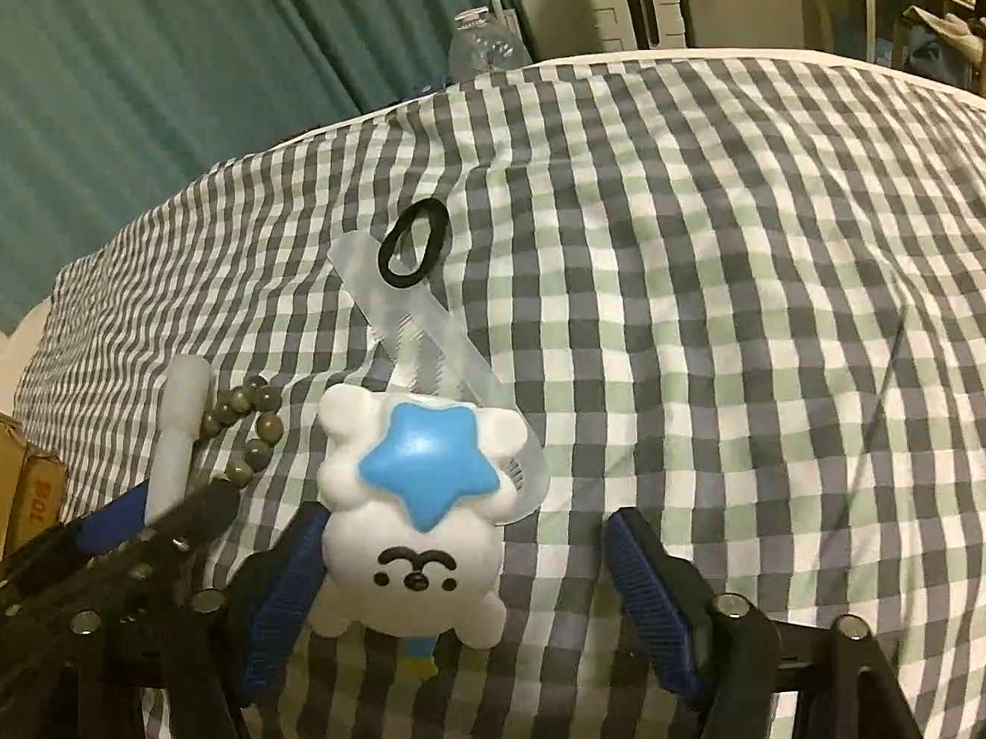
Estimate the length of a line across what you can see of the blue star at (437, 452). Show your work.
True size ≈ 2.4 cm
Endpoints: (379, 488), (476, 429)
Apparent size = sqrt((476 - 379)^2 + (488 - 429)^2) = 114 px
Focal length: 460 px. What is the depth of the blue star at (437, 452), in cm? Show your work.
Depth = focal length * true size / apparent size = 460 * 2.4 / 114 = 9.7 cm
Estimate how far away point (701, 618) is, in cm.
6.8
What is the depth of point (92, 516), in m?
0.148
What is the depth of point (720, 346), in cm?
12.4
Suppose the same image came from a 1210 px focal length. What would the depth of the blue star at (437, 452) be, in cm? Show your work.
Depth = focal length * true size / apparent size = 1210 * 2.4 / 114 = 25.5 cm
